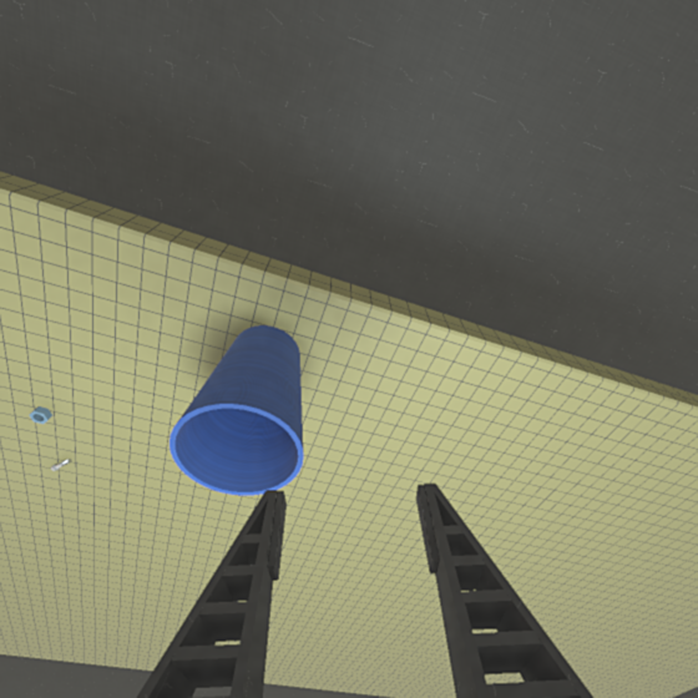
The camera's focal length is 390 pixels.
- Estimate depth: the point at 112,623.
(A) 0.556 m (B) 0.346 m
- (A)
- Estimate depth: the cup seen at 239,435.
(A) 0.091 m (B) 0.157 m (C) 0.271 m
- (C)
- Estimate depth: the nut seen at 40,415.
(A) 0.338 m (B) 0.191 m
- (A)
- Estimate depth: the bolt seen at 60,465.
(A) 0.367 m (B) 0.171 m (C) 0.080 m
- (A)
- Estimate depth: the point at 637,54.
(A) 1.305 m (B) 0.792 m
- (B)
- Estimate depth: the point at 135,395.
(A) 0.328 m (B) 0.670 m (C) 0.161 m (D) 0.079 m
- (A)
